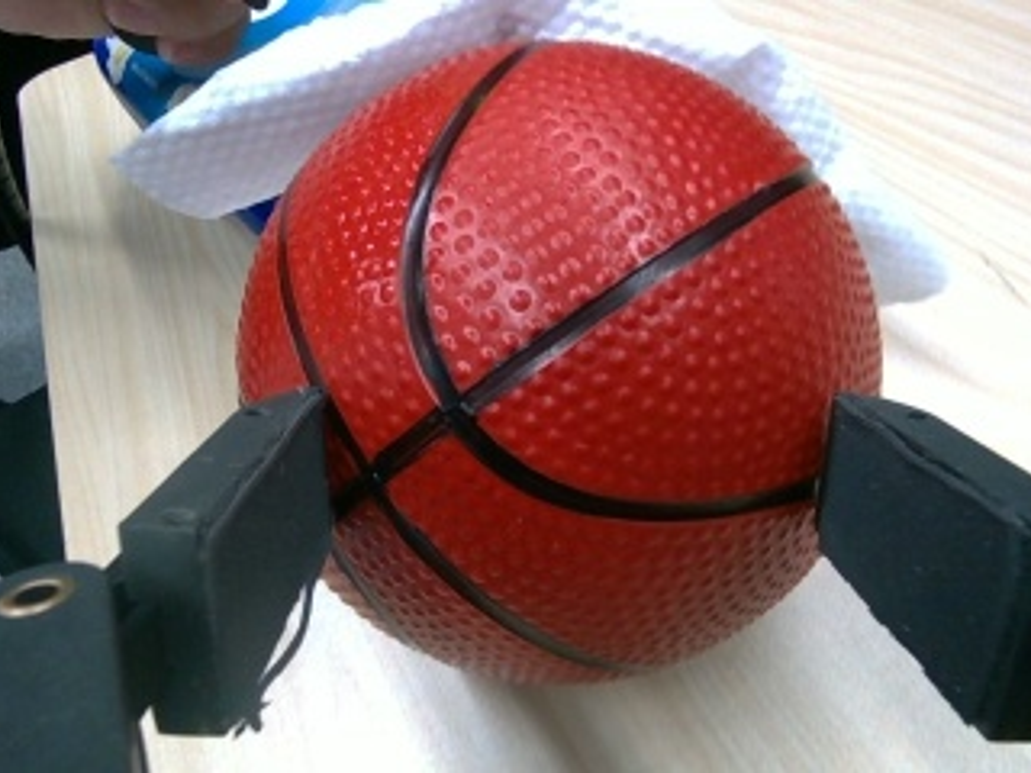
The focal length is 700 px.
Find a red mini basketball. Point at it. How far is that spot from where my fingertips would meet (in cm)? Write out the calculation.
Where the fingertips would meet: pixel (566, 426), depth ~ 11.2 cm
Red mini basketball: pixel (562, 291), depth ~ 8.3 cm
Forward = object depth - fingertip depth = 8.3 - 11.2 = -2.9 cm
Right of the fingertips ~ -0.3 cm
Down from the fingertips ~ -1.8 cm
Total distance = sqrt(forward**2 + right**2 + down**2) = sqrt((-2.9)**2 + (-0.3)**2 + (-1.8)**2) = 3.4 cm
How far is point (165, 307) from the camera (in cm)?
28.2
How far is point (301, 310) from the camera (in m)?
0.094
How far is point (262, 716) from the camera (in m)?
0.176
